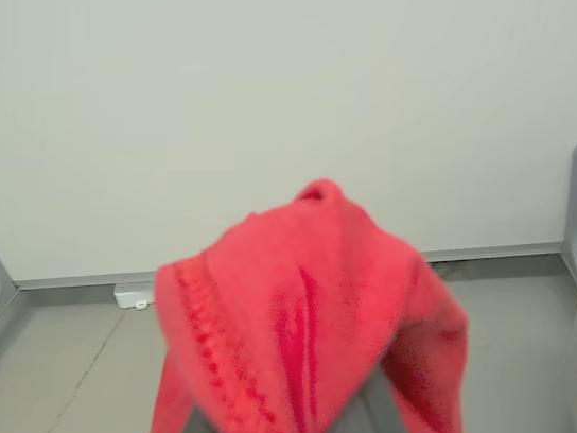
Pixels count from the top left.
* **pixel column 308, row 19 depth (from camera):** 616 mm
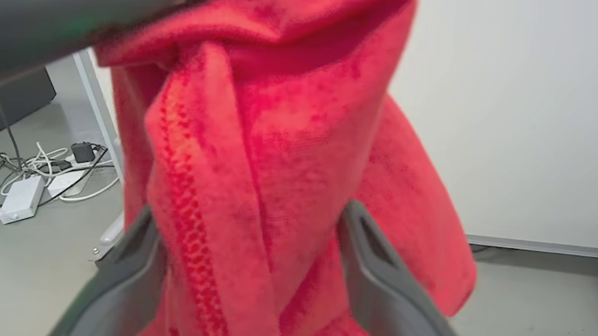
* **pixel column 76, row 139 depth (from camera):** 1553 mm
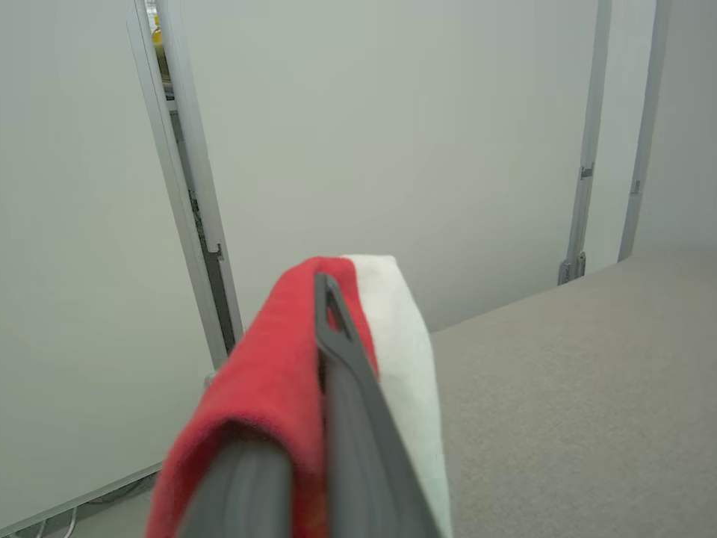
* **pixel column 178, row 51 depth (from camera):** 518 mm
